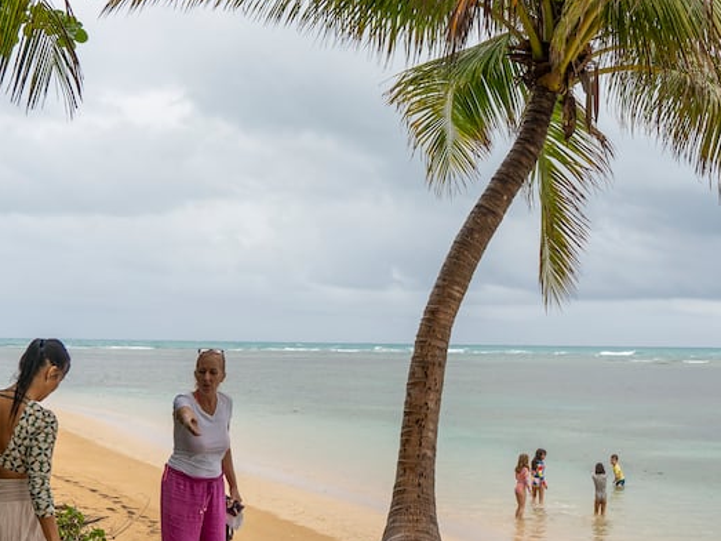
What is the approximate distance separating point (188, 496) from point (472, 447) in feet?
70.1

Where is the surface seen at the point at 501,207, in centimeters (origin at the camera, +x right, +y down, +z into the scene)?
(112, -50, 816)

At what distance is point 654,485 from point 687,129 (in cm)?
1286

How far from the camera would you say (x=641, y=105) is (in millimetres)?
10007

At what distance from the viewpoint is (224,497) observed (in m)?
5.88

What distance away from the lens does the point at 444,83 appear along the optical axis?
9939 mm

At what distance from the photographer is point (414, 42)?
921 centimetres

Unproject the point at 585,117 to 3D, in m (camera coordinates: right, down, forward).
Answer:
(1.94, -1.31, 8.81)

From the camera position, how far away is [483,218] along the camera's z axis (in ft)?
26.9

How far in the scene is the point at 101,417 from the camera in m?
29.7

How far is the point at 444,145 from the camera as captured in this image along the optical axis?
965cm

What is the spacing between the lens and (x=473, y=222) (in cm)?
824

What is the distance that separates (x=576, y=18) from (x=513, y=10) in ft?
1.86

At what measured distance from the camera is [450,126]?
8782 millimetres

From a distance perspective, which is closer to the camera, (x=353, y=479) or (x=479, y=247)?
(x=479, y=247)

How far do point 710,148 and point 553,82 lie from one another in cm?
205

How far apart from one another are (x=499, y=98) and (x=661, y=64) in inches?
83.9

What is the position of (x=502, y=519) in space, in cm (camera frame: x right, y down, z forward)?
(224, 386, 1628)

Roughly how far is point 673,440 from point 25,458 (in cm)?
2759

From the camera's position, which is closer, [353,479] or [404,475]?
[404,475]
